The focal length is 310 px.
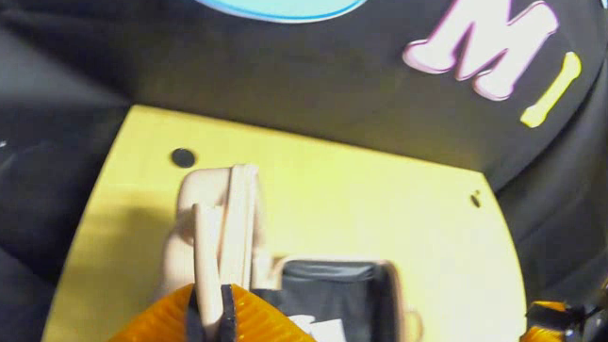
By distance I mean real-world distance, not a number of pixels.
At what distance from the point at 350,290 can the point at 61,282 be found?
48.4 centimetres

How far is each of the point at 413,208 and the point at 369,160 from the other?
7.14 inches

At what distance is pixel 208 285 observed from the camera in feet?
0.384

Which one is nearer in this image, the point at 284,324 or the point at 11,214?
the point at 284,324

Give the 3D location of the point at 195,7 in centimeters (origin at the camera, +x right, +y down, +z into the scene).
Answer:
(-13.1, -25.0, 33.5)

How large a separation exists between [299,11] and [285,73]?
149 millimetres

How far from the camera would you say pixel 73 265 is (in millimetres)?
360

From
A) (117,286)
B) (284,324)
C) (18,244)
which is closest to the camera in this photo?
(284,324)

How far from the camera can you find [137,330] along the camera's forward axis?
84 millimetres

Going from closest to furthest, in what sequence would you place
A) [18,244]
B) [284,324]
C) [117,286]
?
[284,324], [117,286], [18,244]

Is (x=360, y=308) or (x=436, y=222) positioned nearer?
(x=360, y=308)

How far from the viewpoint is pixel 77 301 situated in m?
0.325

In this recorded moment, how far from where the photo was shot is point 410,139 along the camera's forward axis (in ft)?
2.405

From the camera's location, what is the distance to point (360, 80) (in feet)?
1.728

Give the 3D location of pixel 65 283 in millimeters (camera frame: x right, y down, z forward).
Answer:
(-346, 211, 333)

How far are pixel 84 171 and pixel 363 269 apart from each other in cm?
70.4

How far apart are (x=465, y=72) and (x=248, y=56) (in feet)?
1.386

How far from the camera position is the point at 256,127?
2.317 ft

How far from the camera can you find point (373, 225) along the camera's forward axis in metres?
0.657

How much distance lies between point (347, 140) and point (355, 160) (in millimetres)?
67

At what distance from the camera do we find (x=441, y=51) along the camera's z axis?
465 mm

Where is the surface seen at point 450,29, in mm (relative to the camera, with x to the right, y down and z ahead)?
(269, -254, 421)

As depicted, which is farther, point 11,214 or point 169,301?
point 11,214
